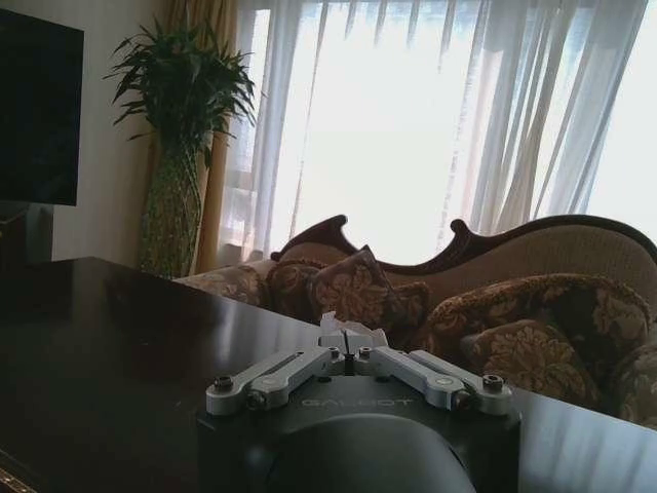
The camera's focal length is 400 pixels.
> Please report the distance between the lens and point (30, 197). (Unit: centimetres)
approx. 213 cm
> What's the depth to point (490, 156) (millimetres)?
approx. 2214 mm
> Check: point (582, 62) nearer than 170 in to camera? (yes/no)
yes
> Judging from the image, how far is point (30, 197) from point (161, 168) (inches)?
approx. 29 in
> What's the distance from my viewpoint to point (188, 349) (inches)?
approx. 21 in
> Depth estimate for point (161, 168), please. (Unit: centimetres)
approx. 212 cm
